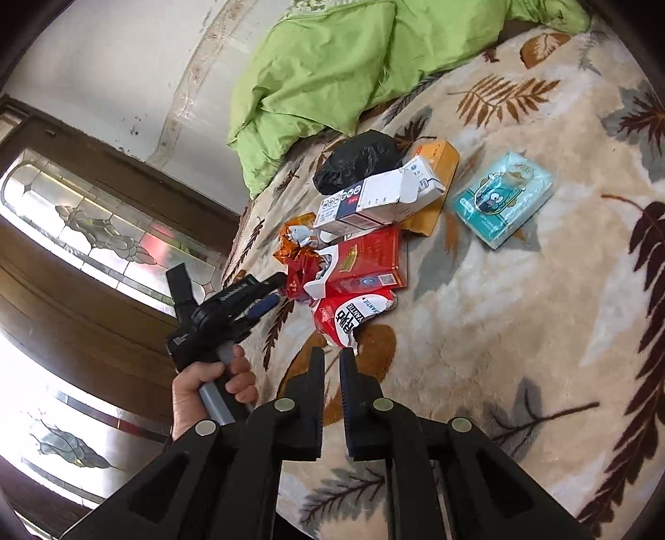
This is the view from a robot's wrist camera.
Operator: Let me know whether the spot at pixel 420,341 is farther from the camera than 0.13 m. True or false?
Robot: true
Operator: Is the gap between the camera and the spot at pixel 460,192 smaller than 0.1 m? True or false?
Robot: false
Operator: Of the two, the spot at pixel 429,355 and the spot at pixel 415,305, which one is farther back?
Robot: It would be the spot at pixel 415,305.
Operator: Which is closest to the camera between the spot at pixel 319,225 and the spot at pixel 211,283?
Robot: The spot at pixel 319,225 is in front.
